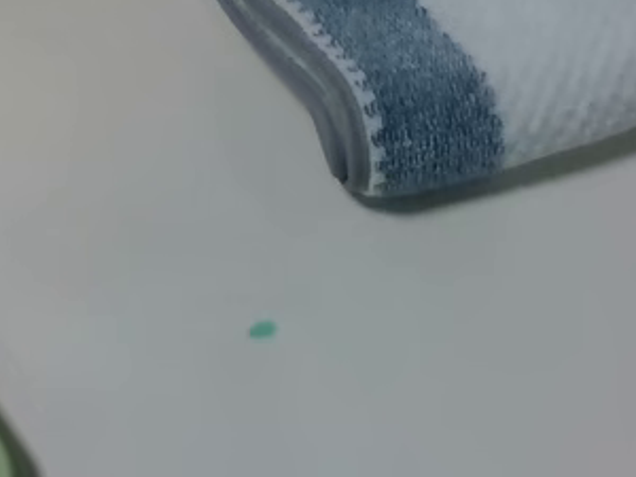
Camera-to-spot at (253,278) range (m)? No need to be exact. Digits only.
0.43
Need to know the nearer one: the spot at (280,134) or the spot at (13,410).
spot at (13,410)
Can you estimate how far the spot at (397,117) is from the spot at (609,109) (m)? No need to be exact. Digits only.
0.07
Compute the depth of the spot at (257,431) in camera coordinates. Give it in m. No need to be exact. Digits only.
0.39
Could you estimate how far the spot at (609,109) is from the camera (m)? No need to be exact. Digits only.
0.44
